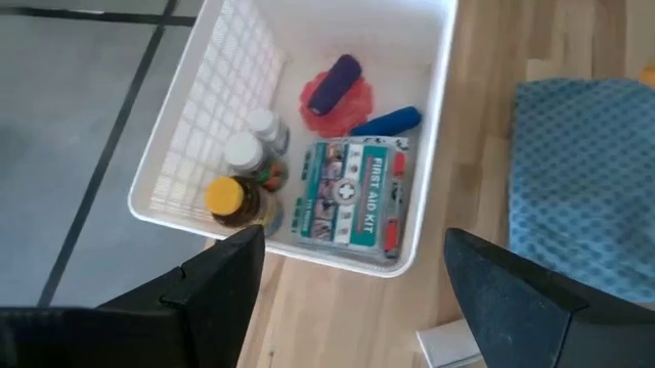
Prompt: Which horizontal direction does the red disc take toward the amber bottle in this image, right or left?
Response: left

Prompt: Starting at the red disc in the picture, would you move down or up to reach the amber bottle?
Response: down

